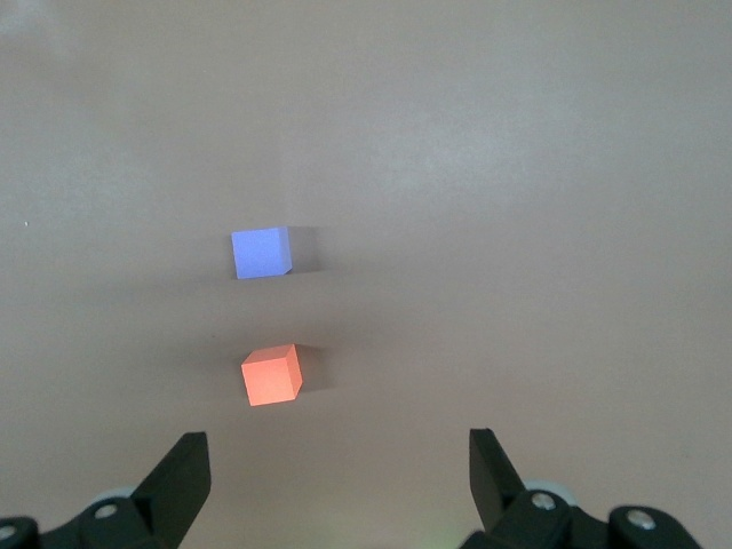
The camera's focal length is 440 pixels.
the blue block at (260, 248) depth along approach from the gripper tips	40.7 centimetres
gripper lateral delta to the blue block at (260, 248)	left 12.3 centimetres
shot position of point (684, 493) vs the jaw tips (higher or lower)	lower
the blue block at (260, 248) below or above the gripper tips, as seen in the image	above
